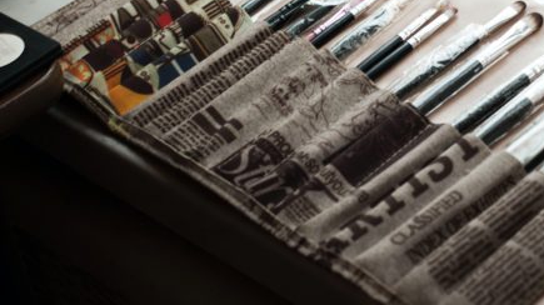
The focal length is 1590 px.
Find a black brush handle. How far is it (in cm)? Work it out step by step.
Position in the image: (492, 104)
Endpoints: (457, 129), (528, 76)
Size in the image = √((528 − 457)² + (129 − 76)²) = 89 px
True size ≈ 4.9 cm
Depth = focal length × true size / size in the image = 1590 × 4.9 / 89 = 87.5 cm
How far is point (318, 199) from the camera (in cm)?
82.8
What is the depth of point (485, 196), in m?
0.824
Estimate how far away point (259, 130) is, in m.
0.872
